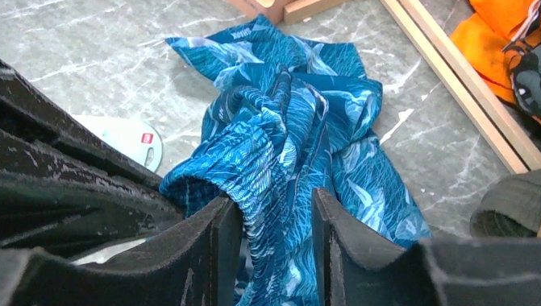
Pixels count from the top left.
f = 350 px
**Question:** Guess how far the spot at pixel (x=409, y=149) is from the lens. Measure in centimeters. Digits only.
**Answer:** 39

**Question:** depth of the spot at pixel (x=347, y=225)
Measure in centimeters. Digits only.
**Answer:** 9

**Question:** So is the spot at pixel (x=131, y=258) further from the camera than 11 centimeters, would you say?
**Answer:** No

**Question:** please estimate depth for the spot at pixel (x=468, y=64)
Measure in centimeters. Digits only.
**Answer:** 38

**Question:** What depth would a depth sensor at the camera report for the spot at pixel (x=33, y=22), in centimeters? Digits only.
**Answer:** 44

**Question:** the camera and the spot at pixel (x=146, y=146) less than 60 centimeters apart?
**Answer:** Yes

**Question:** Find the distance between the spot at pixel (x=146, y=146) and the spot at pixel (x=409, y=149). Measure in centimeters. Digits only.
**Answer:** 29

